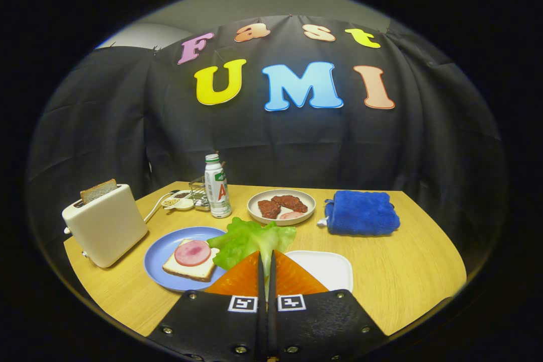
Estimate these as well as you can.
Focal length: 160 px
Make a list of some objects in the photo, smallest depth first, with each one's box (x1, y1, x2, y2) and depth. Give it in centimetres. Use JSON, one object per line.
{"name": "bread slice", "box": [162, 239, 219, 282], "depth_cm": 23.6}
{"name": "white round plate", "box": [285, 250, 353, 292], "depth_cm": 23.8}
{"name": "blue plate", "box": [144, 227, 226, 292], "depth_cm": 27.6}
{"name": "pink ham slice", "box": [174, 240, 211, 266], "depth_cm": 28.3}
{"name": "blue towel", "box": [325, 191, 400, 235], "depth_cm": 35.4}
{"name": "white bottle", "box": [205, 154, 231, 218], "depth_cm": 44.6}
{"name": "brown meat piece", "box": [258, 200, 281, 219], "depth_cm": 48.2}
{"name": "brown meat piece", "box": [272, 195, 308, 213], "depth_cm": 51.8}
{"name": "white round plate", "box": [247, 189, 316, 226], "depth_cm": 52.7}
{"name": "colorful foam letter", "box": [262, 62, 343, 111], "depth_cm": 56.7}
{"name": "colorful foam letter", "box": [194, 59, 246, 105], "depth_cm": 73.2}

